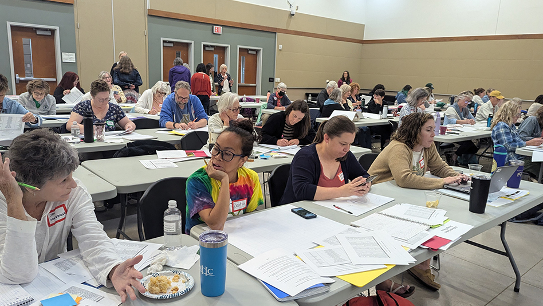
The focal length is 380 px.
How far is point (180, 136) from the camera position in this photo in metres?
4.01

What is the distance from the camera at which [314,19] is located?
12.8m

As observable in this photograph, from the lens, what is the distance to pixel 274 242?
5.04 ft

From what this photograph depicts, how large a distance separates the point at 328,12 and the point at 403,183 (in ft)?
38.9

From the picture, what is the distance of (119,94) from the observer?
695cm

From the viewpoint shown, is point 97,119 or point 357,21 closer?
point 97,119

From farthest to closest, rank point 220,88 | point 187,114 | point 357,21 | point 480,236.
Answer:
1. point 357,21
2. point 220,88
3. point 187,114
4. point 480,236

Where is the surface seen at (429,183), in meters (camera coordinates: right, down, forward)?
(1.04, 0.20, 2.46)

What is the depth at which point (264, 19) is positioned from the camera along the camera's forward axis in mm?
11692

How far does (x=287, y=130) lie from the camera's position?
415 cm

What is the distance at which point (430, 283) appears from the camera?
264 centimetres

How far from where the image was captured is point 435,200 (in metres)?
2.10

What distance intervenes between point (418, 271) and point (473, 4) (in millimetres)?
11563

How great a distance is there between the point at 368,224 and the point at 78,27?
8.94m

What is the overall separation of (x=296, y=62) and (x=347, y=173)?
35.3 feet

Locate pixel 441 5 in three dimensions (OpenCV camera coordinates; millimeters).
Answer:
(5475, -4753, 12166)

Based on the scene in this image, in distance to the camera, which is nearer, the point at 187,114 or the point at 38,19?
the point at 187,114

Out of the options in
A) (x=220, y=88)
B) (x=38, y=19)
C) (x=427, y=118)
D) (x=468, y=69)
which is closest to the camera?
(x=427, y=118)

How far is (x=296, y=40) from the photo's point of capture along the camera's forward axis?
41.5ft

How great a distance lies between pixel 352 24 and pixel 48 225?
14.0m

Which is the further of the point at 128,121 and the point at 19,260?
the point at 128,121

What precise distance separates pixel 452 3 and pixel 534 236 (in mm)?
10388

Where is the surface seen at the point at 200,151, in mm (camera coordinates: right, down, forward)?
(-624, -12, 3317)
